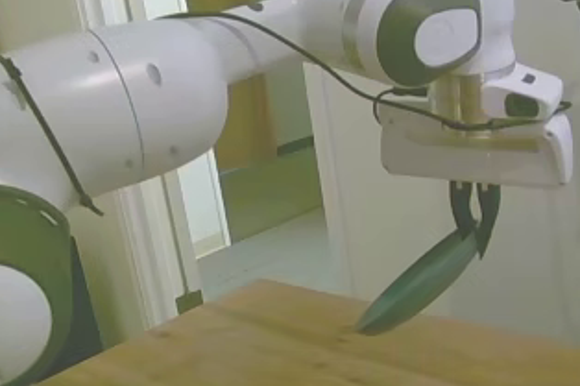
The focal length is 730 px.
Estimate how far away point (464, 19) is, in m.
0.607
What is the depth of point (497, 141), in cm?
71.7
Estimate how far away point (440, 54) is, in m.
0.605
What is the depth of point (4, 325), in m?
0.375
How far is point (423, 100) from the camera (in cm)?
74.3
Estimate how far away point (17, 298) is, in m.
0.380
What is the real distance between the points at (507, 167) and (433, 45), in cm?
17.9
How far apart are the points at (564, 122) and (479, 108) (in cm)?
8.3
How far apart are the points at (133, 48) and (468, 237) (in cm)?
44.1
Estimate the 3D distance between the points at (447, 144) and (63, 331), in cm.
43.8
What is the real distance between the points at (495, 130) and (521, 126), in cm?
3.1
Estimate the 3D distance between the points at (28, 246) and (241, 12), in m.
0.303
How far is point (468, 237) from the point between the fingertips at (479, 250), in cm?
2.6
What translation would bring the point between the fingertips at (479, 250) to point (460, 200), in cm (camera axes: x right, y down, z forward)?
-2.5, -5.6, -3.4
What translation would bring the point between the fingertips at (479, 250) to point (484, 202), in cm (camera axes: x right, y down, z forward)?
-0.1, -5.4, -4.5
